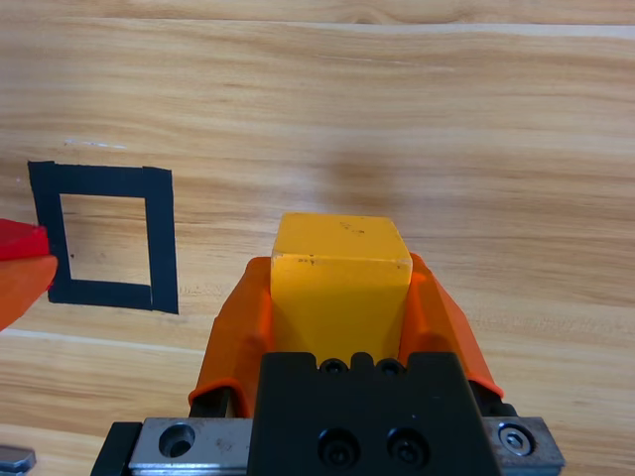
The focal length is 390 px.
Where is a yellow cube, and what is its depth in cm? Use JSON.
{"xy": [340, 267], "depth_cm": 11.5}
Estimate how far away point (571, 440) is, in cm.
27.1
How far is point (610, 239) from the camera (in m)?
0.230
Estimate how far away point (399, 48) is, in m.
0.215
